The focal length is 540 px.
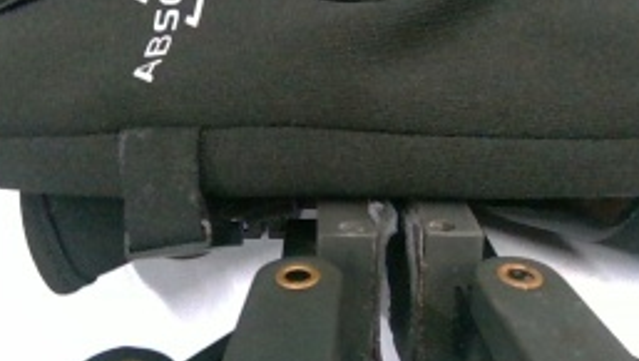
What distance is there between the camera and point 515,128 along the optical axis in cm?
8.0

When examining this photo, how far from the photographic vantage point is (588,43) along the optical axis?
8.2 centimetres

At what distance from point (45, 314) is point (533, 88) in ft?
0.338

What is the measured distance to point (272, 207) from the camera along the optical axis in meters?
0.096

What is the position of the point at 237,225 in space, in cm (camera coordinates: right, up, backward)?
(-1.5, -0.8, -9.9)

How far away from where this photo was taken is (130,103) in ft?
0.282

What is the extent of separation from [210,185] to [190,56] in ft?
0.070

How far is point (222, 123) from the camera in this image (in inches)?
3.31

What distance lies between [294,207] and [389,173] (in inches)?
0.80

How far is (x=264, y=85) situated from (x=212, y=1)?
0.021 m

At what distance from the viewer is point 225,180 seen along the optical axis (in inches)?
3.35

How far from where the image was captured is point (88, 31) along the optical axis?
9.4cm

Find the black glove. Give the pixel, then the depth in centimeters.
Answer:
(426, 48), 8.5 centimeters

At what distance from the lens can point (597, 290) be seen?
9.4cm

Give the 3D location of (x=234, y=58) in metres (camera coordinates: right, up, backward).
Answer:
(-0.013, 0.019, -0.086)

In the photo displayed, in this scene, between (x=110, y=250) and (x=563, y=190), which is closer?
(x=563, y=190)
